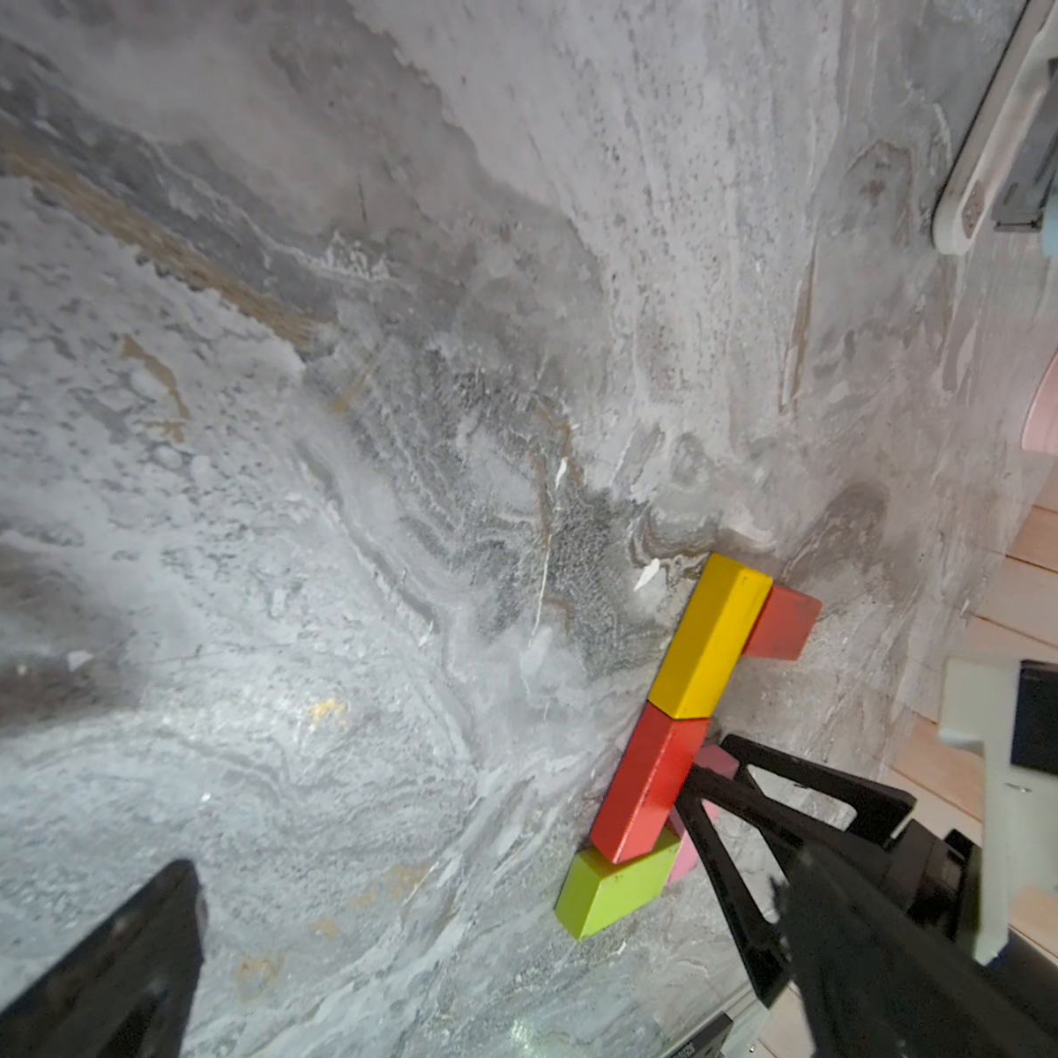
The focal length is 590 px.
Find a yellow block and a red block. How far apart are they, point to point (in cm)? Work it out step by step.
Yellow block: at (732, 592), depth ≈ 21.3 cm
Red block: at (666, 740), depth ≈ 22.4 cm
Gap across the image ≈ 5.7 cm
Depth gap = 22.4 − 21.3 = 1.1 cm
Total distance = √(gap across the image² + depth gap²) = √(5.7² + 1.1²) = 5.8 cm
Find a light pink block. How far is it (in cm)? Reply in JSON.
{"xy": [719, 758], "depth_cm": 27.1}
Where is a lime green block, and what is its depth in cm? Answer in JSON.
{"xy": [608, 890], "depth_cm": 23.7}
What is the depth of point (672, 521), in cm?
19.7
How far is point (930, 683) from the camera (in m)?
0.59
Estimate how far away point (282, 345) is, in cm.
10.2
